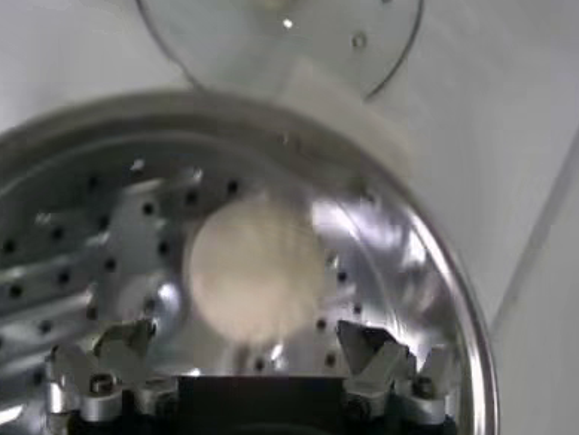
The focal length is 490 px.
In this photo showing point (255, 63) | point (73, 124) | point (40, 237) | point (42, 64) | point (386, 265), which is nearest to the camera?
point (73, 124)

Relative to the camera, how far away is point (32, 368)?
9.20 inches

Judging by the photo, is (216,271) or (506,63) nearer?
(216,271)

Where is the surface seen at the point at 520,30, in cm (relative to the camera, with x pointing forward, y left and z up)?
(53.0, -23.2, 19.1)

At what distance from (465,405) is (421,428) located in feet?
0.340

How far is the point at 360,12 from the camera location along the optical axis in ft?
1.523

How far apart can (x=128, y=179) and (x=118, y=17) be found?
0.211 m

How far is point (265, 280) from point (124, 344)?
0.092 m

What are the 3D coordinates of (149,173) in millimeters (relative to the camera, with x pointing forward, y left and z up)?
(257, 76, 24)

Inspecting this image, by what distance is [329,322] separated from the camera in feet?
0.924

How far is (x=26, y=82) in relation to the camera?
366mm

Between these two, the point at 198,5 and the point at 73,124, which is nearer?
the point at 73,124

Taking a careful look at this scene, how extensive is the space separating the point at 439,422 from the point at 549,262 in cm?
42.3

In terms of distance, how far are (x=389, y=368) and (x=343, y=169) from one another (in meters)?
0.100

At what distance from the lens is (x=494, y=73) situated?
519 mm

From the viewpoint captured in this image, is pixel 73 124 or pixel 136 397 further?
pixel 73 124

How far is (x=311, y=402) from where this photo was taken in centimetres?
15.5

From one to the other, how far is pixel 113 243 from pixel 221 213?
0.060 m

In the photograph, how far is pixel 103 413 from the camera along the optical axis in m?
0.136

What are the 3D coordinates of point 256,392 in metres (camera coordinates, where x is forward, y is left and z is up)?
(0.157, 0.011, -0.056)

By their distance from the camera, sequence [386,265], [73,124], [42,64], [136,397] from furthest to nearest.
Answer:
1. [42,64]
2. [386,265]
3. [73,124]
4. [136,397]

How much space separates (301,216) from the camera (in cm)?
26.8

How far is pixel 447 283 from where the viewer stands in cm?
23.3
